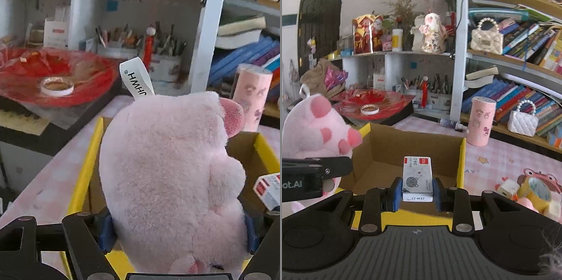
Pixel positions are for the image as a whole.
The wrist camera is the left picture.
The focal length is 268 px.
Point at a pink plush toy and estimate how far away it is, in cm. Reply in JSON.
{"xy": [172, 169], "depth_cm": 10.5}
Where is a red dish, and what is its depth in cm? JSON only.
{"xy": [54, 76], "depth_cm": 60.5}
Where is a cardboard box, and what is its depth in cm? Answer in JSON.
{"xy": [269, 154], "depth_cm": 35.0}
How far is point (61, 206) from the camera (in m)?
0.352
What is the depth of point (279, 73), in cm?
72.5
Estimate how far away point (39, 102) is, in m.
0.499
